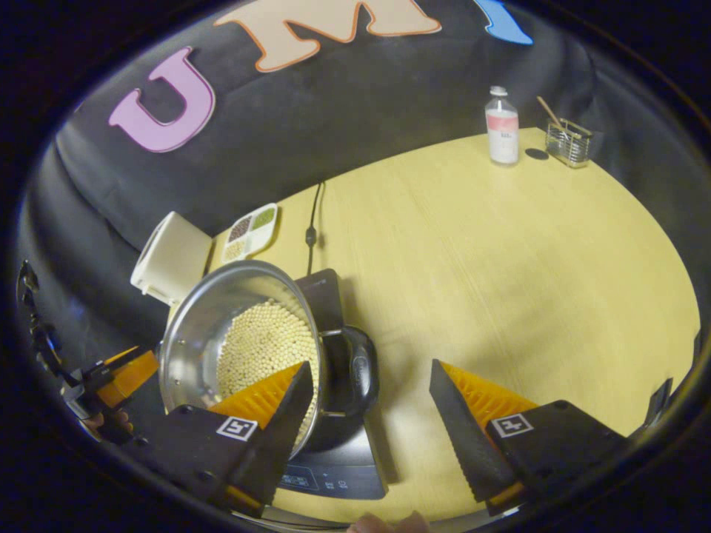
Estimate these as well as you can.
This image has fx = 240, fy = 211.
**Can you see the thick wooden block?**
Nope.

**How much distance separates the camera from the surface at [379, 240]? (Unit: cm) Reply in plain English.**
From the lens, the surface at [379, 240] is about 37.5 cm away.

**Please tell me the depth of the surface at [201, 158] as seen from the camera. (Unit: cm) Reply in plain English.**
From the viewpoint of this photo, the surface at [201, 158] is 39.5 cm away.

**Can you see the tabletop?**
Yep.

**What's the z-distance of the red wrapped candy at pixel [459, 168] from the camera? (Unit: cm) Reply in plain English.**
I'd need a view that shows the red wrapped candy, and this one doesn't.

